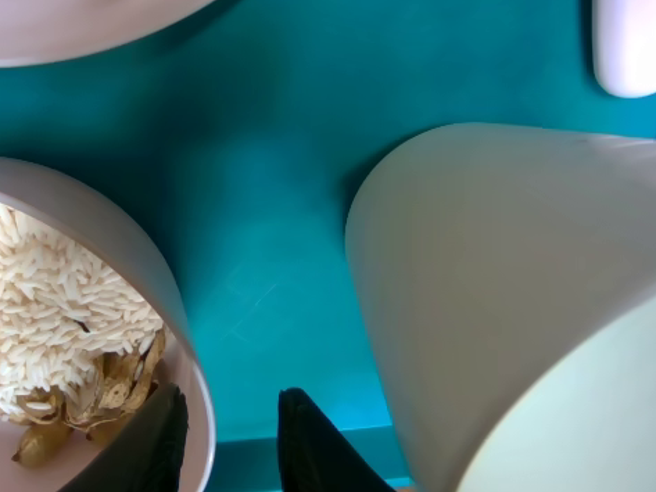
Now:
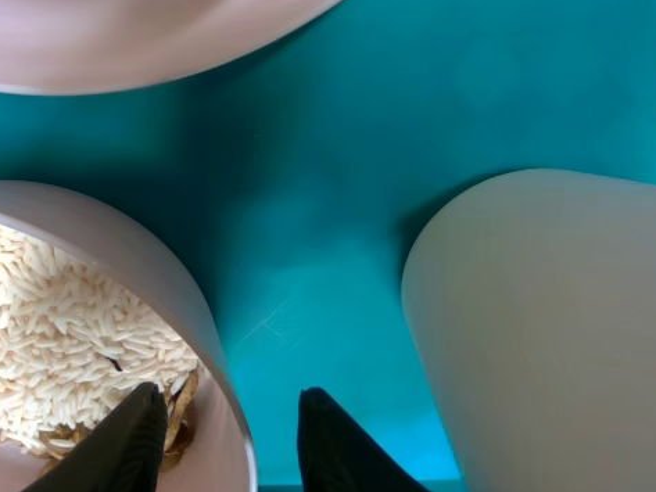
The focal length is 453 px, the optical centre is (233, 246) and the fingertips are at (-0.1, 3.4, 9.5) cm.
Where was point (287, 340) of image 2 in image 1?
[249, 299]
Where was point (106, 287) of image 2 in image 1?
[68, 253]
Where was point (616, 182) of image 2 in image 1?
[537, 131]
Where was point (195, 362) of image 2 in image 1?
[160, 322]
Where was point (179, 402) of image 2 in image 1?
[148, 361]
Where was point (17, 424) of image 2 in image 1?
out of view
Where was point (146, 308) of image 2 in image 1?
[109, 271]
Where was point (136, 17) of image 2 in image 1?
out of view
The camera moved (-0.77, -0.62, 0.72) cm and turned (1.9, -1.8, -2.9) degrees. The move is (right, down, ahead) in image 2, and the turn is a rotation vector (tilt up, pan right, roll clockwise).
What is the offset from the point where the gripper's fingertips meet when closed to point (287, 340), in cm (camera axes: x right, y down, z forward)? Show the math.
Match in image 1: (249, 299)
Lens distortion: small
Without the rotation = (249, 299) rotated by (-1.9, 1.8, 2.9) degrees = (260, 315)
Shift in x = 260 − 287 = -27 px
Pixels from centre = 260 − 233 = 27 px
Depth = (focal length × move right − pixels from centre × move ahead) / shift = (453 × (-0.77) − 27 × 0.72) / (-27) = (-348.81 − 19.44) / (-27) = -368.25 / (-27) = 13.6 cm
Right of the camera = (x − centre x) × depth / focal length = (287 − 233) × 13.6 / 453 = 1.6 cm
Down from the camera = (y − centre y) × depth / focal length = (340 − 246) × 13.6 / 453 = 2.8 cm
From the fingertips = (right, down, depth) − fingertips = (1.6, 2.8, 13.6) − (-0.1, 3.4, 9.5) = (1.7, -0.6, 4.1) cm
Between the fingers? no
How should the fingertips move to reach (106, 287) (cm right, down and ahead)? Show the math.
Match in image 1: (68, 253)
Lens distortion: small
Without the rotation = (68, 253) rotated by (-1.9, 1.8, 2.9) degrees = (83, 260)
Shift in y = 260 − 287 = -27 px
Pixels from centre = 260 − 246 = 14 px
Depth = (focal length × move down − pixels from centre × move ahead) / shift = (453 × (-0.62) − 14 × 0.72) / (-27) = (-280.86 − 10.08) / (-27) = -290.94 / (-27) = 10.8 cm
Right of the camera = (x − centre x) × depth / focal length = (106 − 233) × 10.8 / 453 = -3.0 cm
Down from the camera = (y − centre y) × depth / focal length = (287 − 246) × 10.8 / 453 = 1.0 cm
From the fingertips = (right, down, depth) − fingertips = (-3.0, 1.0, 10.8) − (-0.1, 3.4, 9.5) = (-2.9, -2.4, 1.3) cm
Between the fingers? no
